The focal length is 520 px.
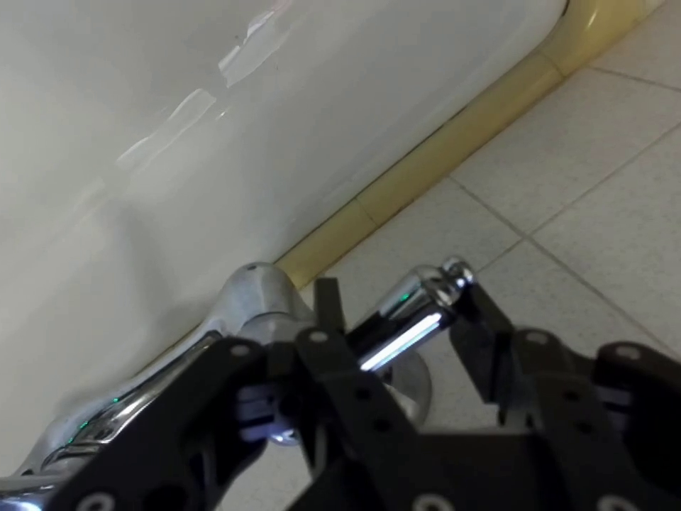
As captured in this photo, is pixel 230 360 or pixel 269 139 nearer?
pixel 230 360

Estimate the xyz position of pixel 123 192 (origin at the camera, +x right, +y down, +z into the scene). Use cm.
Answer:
(-20.8, -6.0, 48.4)

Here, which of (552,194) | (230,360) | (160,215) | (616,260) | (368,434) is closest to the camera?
(368,434)

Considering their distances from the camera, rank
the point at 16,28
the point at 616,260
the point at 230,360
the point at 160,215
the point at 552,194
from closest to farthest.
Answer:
the point at 230,360, the point at 616,260, the point at 552,194, the point at 16,28, the point at 160,215

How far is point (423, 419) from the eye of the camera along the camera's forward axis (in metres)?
0.247

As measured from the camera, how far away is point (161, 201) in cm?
48.8

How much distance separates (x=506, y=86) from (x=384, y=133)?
88 mm

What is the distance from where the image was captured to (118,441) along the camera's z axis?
0.286 ft

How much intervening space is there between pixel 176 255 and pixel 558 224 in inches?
11.92

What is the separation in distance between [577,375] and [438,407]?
14.5 centimetres

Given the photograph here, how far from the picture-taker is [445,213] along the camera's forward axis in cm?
33.7

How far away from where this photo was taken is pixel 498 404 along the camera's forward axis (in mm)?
139

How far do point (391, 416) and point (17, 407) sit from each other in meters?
0.467

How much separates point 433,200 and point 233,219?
0.555ft

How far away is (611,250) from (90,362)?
0.384 m

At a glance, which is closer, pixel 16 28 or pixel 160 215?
pixel 16 28

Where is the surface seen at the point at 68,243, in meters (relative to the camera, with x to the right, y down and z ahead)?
(-0.267, -0.011, 0.492)

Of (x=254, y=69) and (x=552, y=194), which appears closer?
(x=552, y=194)

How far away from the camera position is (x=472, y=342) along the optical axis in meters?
0.152

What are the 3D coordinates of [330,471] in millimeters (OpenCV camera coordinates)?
(-2, 36, 87)

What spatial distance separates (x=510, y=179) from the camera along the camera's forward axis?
1.062 feet

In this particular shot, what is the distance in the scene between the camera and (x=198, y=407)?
0.319 feet

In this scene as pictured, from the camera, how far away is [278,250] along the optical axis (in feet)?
1.314
